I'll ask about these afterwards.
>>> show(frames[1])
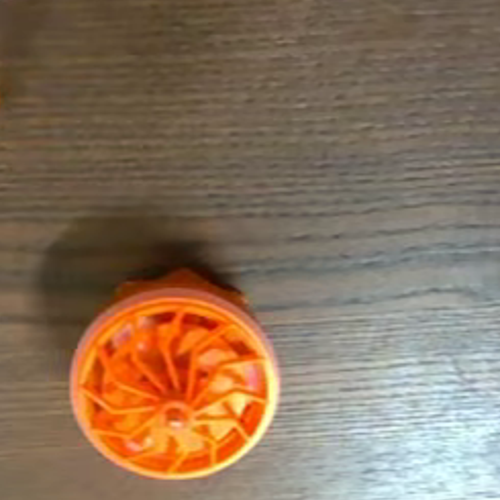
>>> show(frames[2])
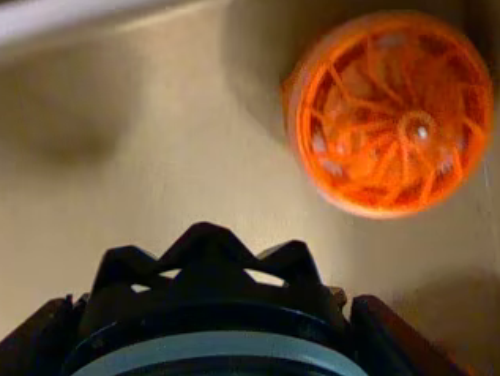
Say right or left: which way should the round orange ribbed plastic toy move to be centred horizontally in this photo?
left
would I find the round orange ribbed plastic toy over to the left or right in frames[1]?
left
